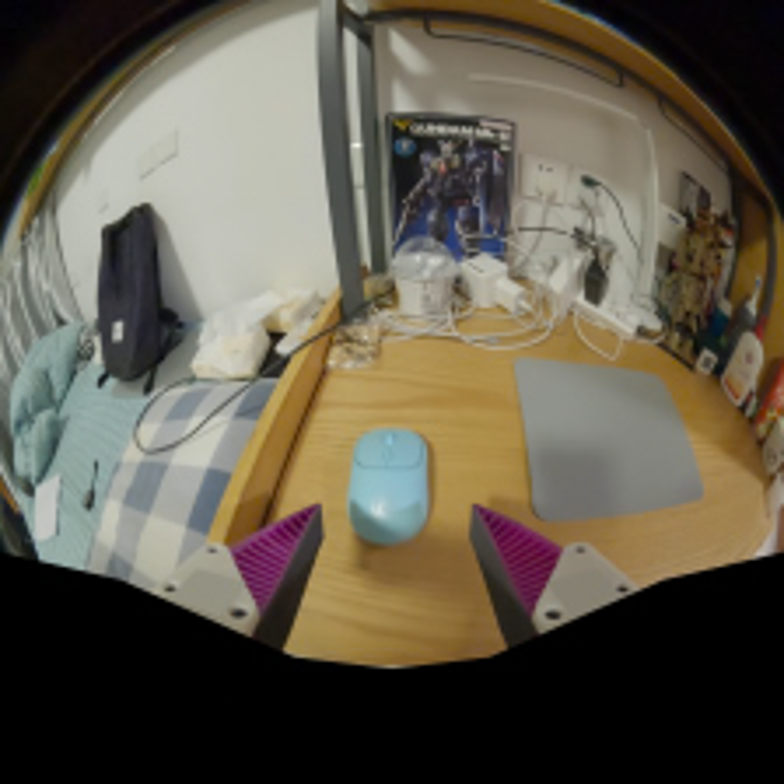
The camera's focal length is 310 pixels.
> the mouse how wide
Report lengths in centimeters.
Roughly 6.2 centimetres.
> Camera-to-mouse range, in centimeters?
23.3 centimetres.
